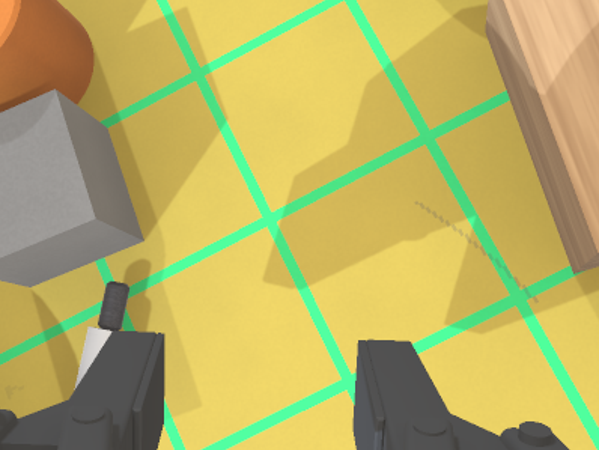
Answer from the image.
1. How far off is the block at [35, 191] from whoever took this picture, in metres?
0.182 m
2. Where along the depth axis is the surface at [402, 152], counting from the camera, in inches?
8.0 in
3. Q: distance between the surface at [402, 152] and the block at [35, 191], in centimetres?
8.1 cm
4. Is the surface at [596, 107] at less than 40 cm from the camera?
yes
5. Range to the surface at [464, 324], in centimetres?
19.4 cm
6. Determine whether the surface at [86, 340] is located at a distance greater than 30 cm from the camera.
no
